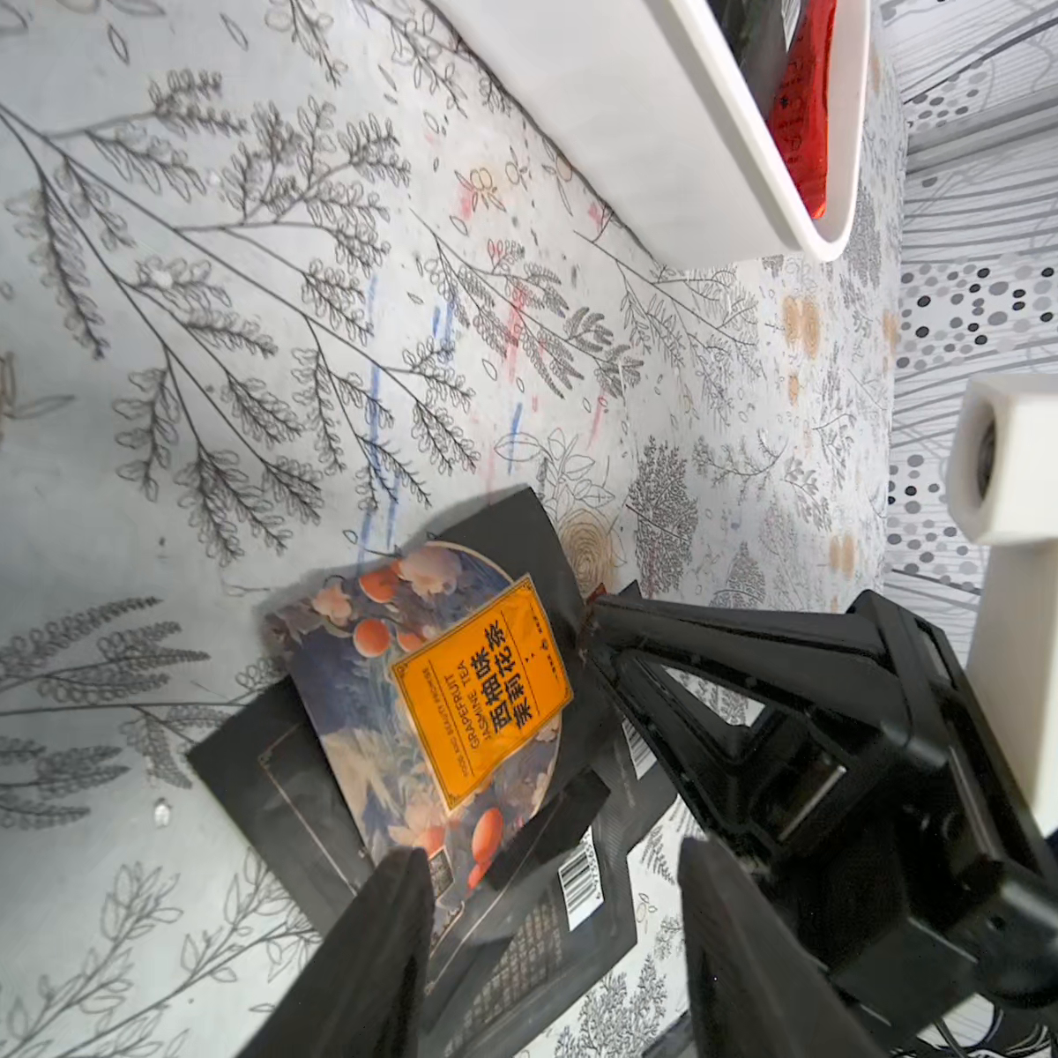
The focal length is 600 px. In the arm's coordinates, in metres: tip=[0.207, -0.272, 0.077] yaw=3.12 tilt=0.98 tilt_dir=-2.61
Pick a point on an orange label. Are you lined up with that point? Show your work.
Orange label: pixel (477, 697)
Going straight down, the gripper lands at: (343, 778)
Offset right in the picture ≈ 0.034 m
Offset up in the picture ≈ 0.011 m
Picture right, in the arm's axes = (cos(yaw), sin(yaw)) = (cos(3.12), sin(3.12)) = (-1.000, 0.022)
Picture up, in the arm's axes = (-sin(yaw), cos(yaw)) = (-0.022, -1.000)
Move = offset right · picture right + offset up · picture up = 0.034 · (-1.000, 0.022) + 0.011 · (-0.022, -1.000) = (-0.034, -0.010) m
Goal = tip + move = (0.207, -0.272) + (-0.034, -0.010) = (0.173, -0.282) m
Length of the move = √((-0.034)² + (-0.010)²) = 0.035 m
Lined up (within 0.02 m)? 0.035 ≥ 0.02, so no
